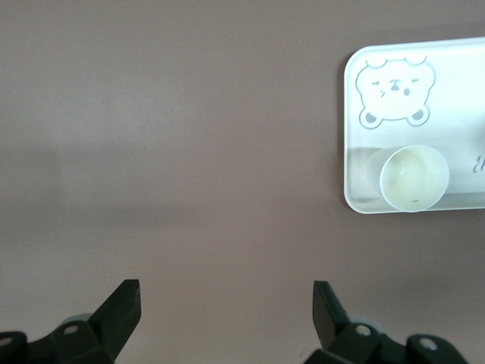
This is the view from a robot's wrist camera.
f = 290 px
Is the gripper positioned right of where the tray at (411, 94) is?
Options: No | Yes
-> No
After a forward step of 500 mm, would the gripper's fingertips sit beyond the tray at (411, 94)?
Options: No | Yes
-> Yes
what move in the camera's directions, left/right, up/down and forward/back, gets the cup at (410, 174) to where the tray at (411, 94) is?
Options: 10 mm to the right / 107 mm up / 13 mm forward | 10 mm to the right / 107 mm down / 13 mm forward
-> 10 mm to the right / 107 mm up / 13 mm forward
